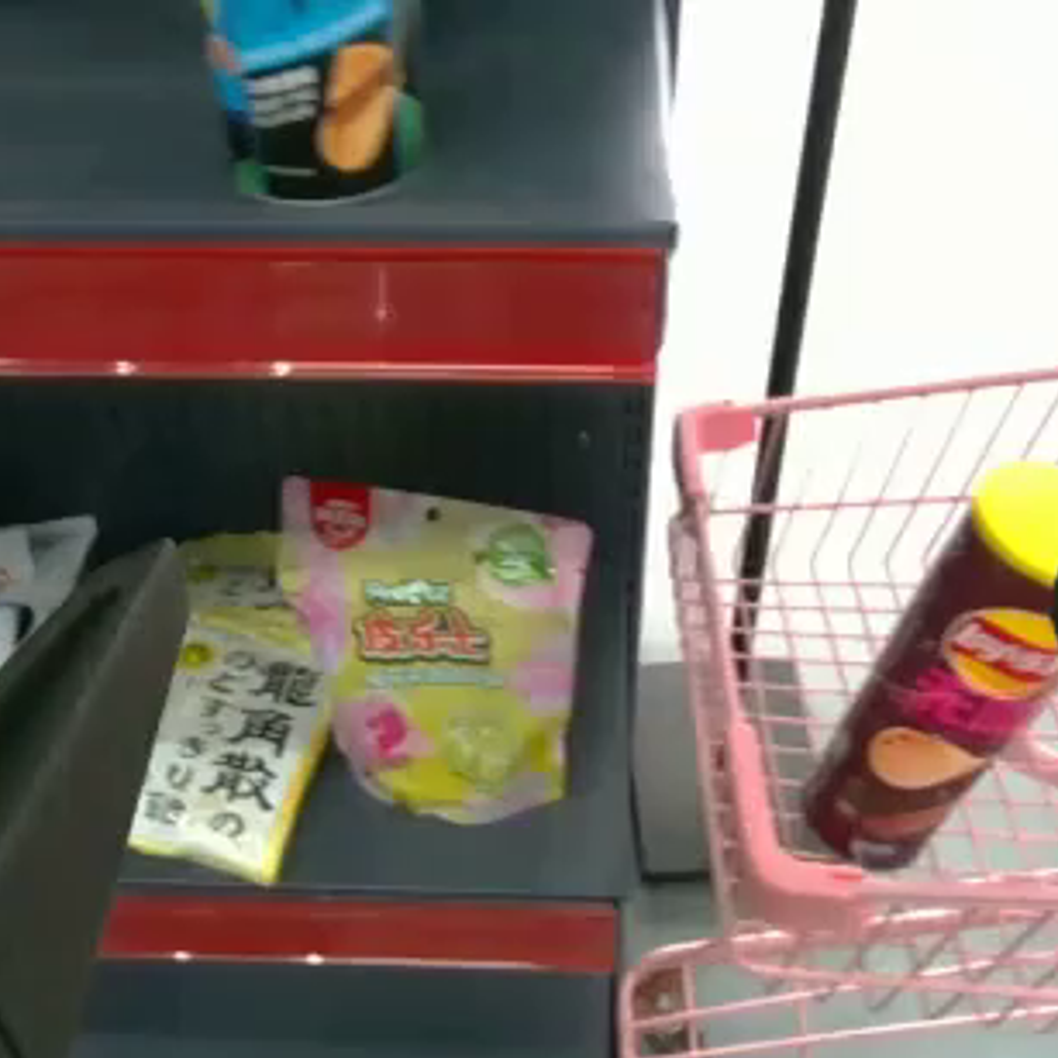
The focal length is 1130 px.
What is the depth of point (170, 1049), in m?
1.00
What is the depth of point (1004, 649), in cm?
43.4
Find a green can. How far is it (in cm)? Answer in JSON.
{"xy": [318, 87], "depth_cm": 32.6}
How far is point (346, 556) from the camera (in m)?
0.61
